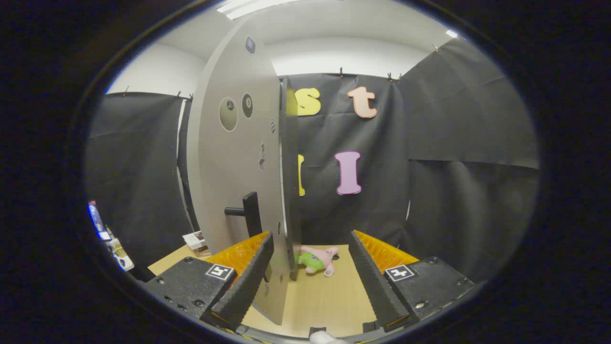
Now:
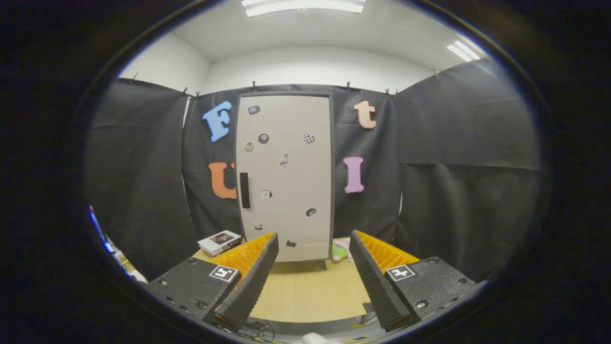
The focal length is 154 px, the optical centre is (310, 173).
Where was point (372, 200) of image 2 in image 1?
[372, 203]
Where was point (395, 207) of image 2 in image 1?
[401, 212]
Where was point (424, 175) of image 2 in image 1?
[435, 175]
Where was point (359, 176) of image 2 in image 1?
[355, 175]
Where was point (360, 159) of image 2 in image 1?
[356, 155]
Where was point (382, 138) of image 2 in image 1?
[385, 130]
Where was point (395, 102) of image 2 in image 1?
[400, 87]
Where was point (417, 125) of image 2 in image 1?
[425, 111]
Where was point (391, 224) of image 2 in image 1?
[394, 232]
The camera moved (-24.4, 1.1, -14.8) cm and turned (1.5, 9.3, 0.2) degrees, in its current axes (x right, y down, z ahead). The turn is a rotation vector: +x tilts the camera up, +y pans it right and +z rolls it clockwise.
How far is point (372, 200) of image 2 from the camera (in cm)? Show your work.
Match in image 1: (372, 203)
Lens distortion: too large to triangulate
Depth by eye ≈ 115.7 cm
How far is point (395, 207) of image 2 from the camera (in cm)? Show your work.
Match in image 1: (401, 212)
Lens distortion: too large to triangulate
Depth by eye ≈ 112.6 cm
